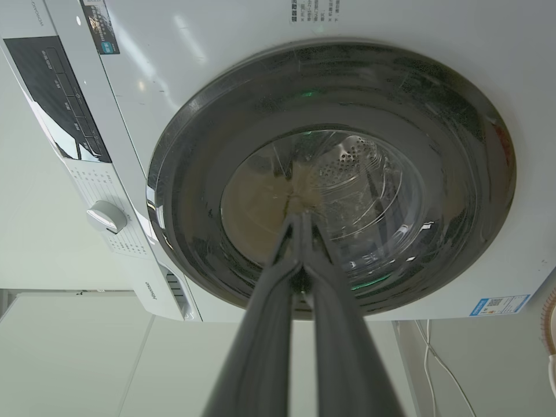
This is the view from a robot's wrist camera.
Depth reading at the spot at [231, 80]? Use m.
0.297

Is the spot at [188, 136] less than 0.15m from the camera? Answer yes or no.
No.

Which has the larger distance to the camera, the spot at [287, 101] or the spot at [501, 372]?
spot at [501, 372]

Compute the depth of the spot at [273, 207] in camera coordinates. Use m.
0.457

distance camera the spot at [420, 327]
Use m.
1.178

